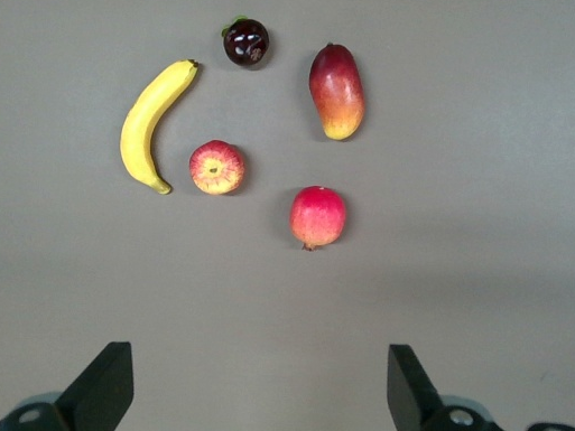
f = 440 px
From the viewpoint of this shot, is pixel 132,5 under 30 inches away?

yes

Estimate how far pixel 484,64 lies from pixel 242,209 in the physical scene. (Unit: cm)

39.0 centimetres

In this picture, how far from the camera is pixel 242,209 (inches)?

24.8 inches

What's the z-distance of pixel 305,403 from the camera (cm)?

66.0 centimetres

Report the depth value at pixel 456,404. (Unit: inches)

4.5 inches

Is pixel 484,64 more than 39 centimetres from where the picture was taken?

yes

